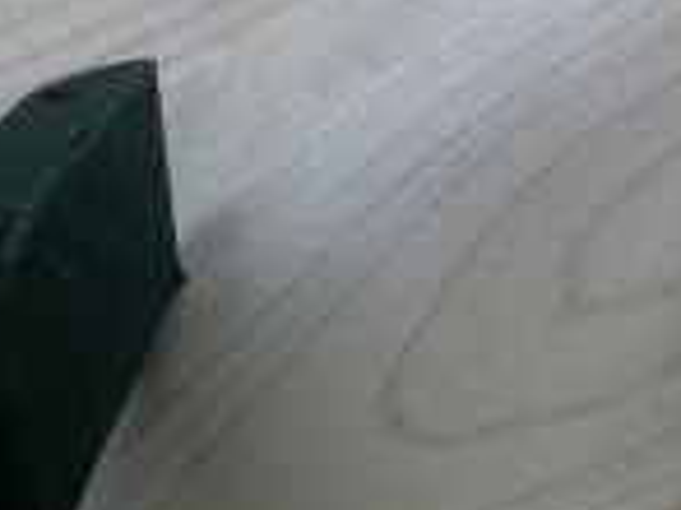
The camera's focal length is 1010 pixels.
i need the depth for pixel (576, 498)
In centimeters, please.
9.6

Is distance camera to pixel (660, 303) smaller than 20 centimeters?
yes

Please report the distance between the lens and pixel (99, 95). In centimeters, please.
8.2

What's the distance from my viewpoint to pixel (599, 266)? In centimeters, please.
10.4

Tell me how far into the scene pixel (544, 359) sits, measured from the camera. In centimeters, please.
10.1

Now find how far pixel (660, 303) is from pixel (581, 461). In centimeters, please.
1.8

